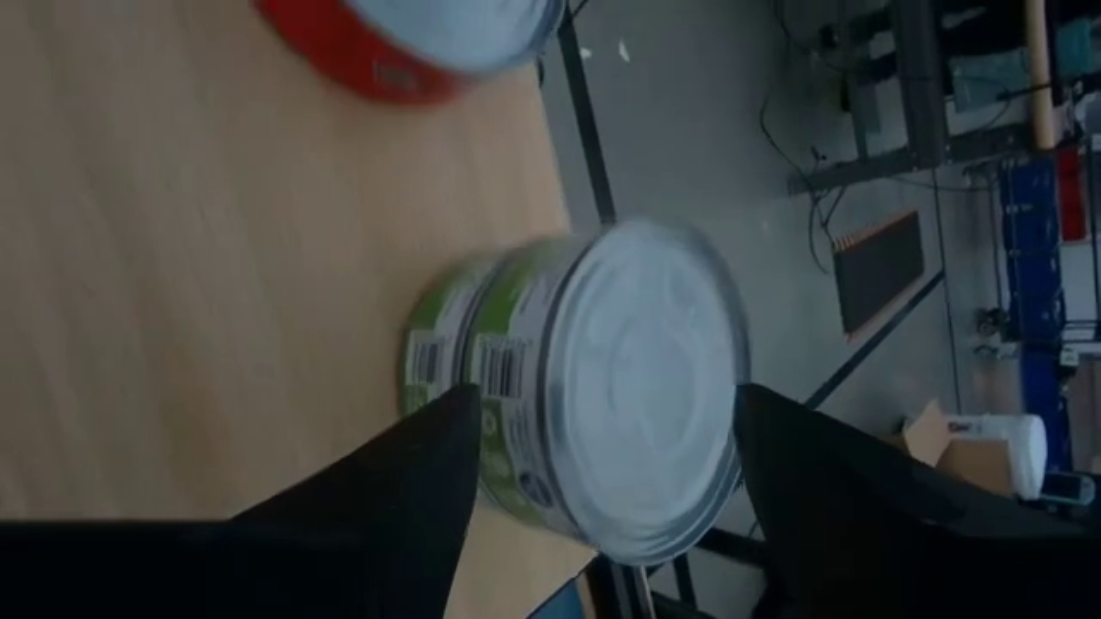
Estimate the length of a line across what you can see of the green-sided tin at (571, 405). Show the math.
Physical size ≈ 7.0 cm
Opposite edges: (560, 534), (587, 236)
Apparent size = √((587 − 560)² + (534 − 236)²) = 299 px
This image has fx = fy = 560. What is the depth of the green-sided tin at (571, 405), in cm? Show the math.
Distance = focal length × physical size / apparent size = 560 × 7.0 / 299 = 13.1 cm
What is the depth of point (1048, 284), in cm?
352.4
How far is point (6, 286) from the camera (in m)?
0.104
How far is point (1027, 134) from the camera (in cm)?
172.2
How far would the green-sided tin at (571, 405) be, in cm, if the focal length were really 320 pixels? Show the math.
Distance = focal length × physical size / apparent size = 320 × 7.0 / 299 = 7.5 cm
